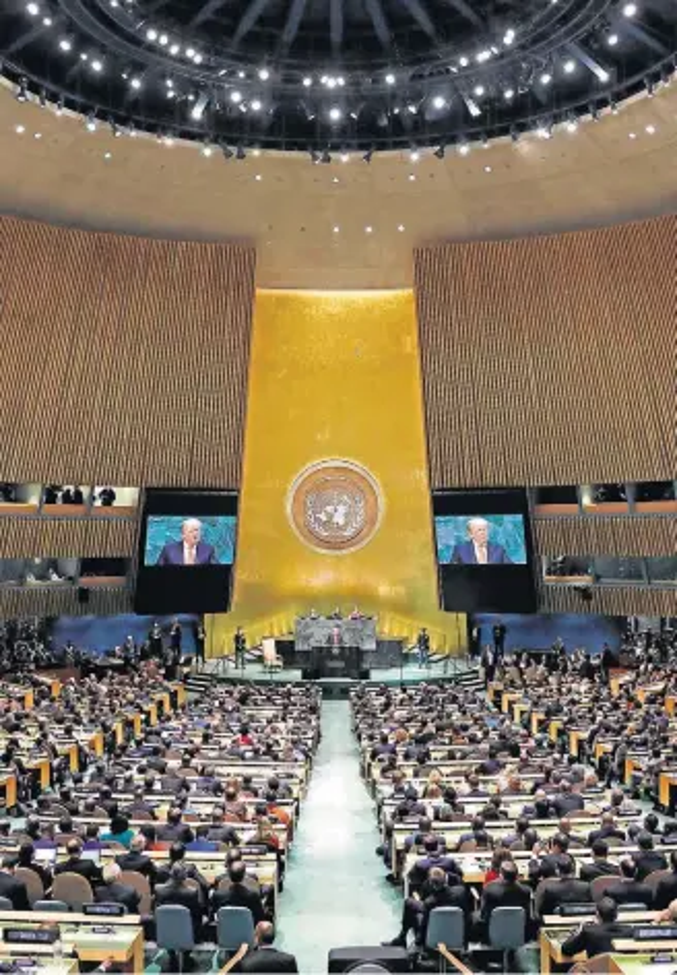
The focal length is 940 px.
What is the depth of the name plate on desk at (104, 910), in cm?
671.1
